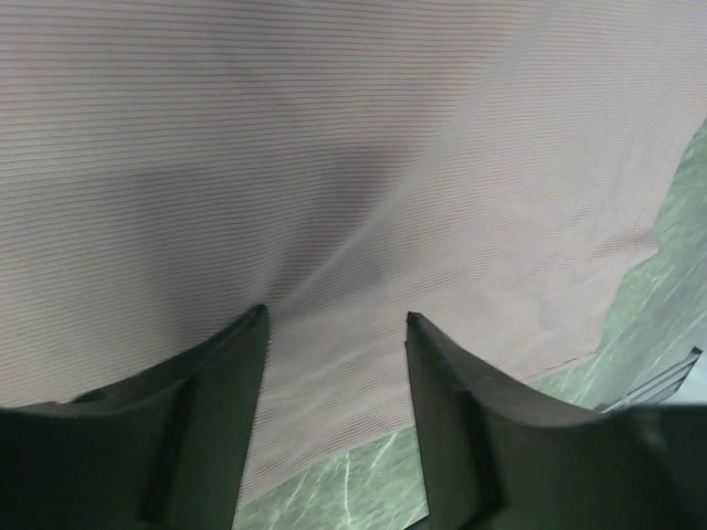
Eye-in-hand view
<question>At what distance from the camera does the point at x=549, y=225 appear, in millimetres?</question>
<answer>It's about 222 millimetres away.</answer>
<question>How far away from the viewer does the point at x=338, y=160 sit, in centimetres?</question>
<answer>Around 13.8 centimetres.</answer>
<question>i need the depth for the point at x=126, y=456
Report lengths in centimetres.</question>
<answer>Approximately 6.1 centimetres.</answer>
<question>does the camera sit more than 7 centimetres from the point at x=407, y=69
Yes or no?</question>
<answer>Yes</answer>
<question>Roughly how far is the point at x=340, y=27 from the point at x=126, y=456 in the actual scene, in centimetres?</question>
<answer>Best guess: 11.2 centimetres.</answer>
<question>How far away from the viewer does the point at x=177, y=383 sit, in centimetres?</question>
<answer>Roughly 8.3 centimetres.</answer>
